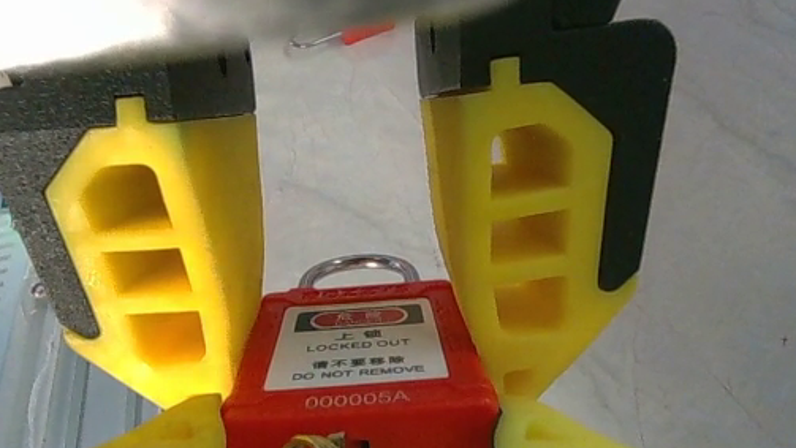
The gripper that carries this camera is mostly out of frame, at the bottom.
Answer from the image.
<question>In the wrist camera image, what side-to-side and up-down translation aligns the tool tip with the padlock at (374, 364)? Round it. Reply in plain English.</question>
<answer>About 0 cm right and 1 cm up.</answer>
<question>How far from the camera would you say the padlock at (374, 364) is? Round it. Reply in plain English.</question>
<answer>About 9 cm from the camera.</answer>
